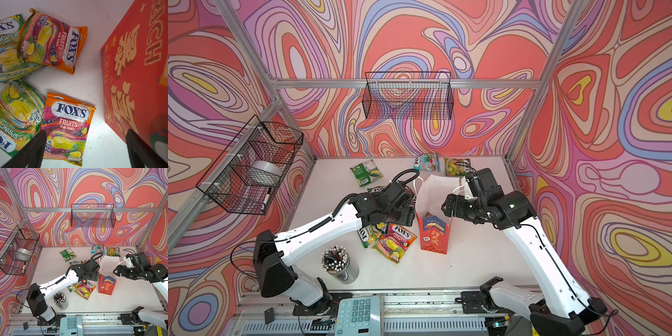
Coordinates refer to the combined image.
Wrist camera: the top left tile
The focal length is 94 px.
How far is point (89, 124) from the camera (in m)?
0.252
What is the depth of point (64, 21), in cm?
27.8
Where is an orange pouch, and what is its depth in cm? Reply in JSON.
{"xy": [68, 127], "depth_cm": 22.8}
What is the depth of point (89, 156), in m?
0.266
